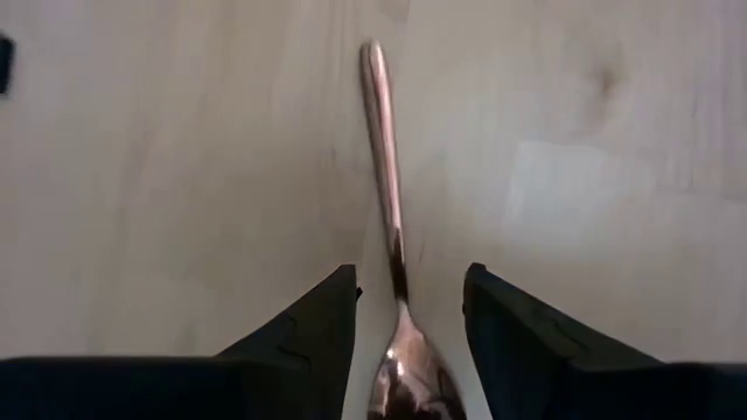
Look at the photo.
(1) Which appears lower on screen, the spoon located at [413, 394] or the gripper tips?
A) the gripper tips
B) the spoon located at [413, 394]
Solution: B
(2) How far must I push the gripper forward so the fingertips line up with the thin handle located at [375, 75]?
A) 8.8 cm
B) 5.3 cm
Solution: B
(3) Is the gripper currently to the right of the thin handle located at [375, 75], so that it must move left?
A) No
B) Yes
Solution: B
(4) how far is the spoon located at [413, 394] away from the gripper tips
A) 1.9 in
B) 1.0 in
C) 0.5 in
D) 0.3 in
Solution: A
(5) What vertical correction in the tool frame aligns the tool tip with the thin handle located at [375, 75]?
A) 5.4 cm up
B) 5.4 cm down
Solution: A
